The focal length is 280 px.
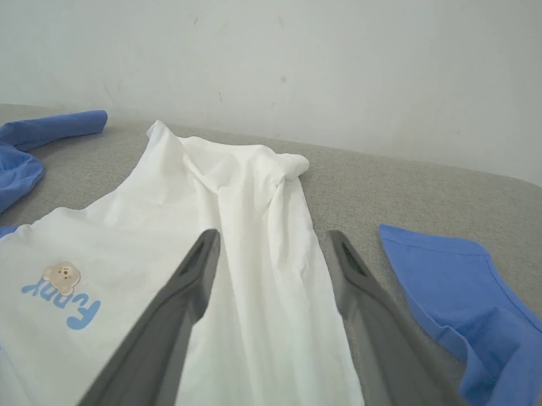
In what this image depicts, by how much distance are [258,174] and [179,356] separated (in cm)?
22.9

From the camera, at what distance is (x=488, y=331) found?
190 millimetres

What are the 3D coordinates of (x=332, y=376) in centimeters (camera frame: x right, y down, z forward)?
(3.9, 11.1, 17.6)

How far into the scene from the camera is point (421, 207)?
0.31 metres

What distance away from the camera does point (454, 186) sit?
1.170ft

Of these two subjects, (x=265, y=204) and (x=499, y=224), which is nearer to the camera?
(x=265, y=204)

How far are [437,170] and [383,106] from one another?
159mm

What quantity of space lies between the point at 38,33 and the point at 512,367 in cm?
86.8

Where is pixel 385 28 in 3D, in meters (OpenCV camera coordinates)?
(0.170, -0.259, 0.403)

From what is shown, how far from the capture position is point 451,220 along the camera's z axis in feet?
0.99

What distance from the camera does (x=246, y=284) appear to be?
8.06 inches

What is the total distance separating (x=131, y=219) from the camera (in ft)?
0.88

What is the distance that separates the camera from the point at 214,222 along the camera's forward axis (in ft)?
0.85

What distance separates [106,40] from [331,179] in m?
0.52

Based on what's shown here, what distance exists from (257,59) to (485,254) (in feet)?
1.44

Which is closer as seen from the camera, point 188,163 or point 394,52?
point 188,163

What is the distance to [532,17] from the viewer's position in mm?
346

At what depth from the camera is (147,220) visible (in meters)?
0.27

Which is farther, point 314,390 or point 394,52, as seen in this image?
point 394,52

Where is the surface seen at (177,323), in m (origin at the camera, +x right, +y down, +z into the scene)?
(-0.024, 0.031, 0.071)

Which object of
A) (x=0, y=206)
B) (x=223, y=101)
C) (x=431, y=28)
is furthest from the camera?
(x=223, y=101)

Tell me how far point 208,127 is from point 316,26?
29.8cm

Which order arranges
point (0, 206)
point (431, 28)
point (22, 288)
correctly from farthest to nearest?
point (431, 28), point (0, 206), point (22, 288)
